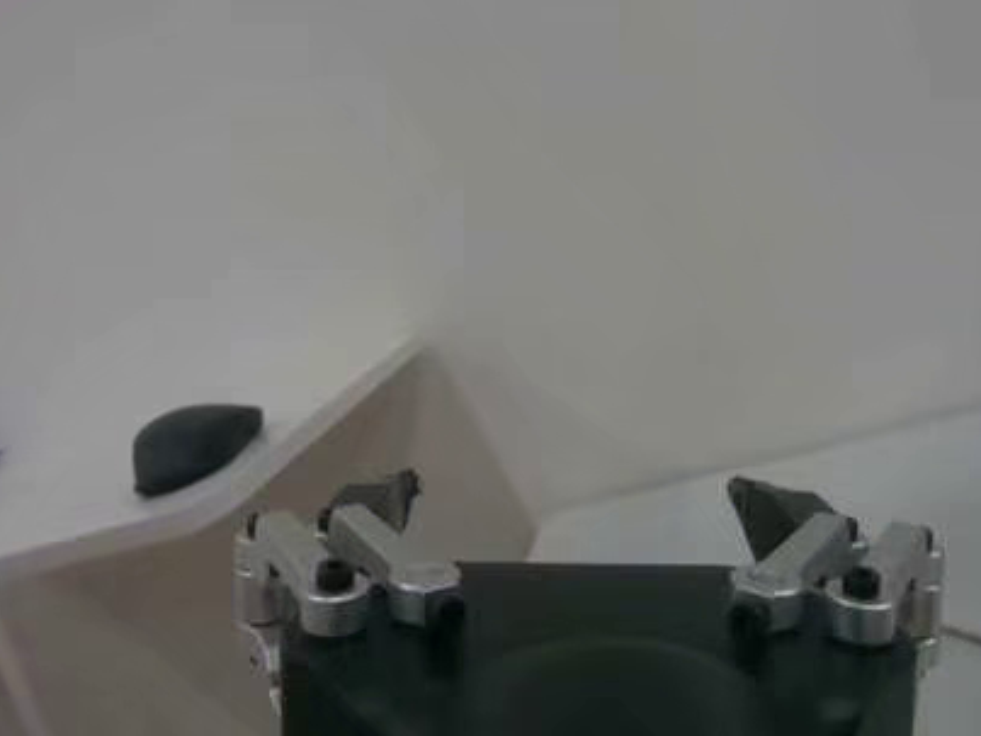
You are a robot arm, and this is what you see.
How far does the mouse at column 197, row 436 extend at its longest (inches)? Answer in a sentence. End to end, the mouse at column 197, row 436 spans about 3.4 in.
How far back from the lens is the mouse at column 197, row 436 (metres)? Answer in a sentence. Looking through the camera, the mouse at column 197, row 436 is about 0.493 m away.
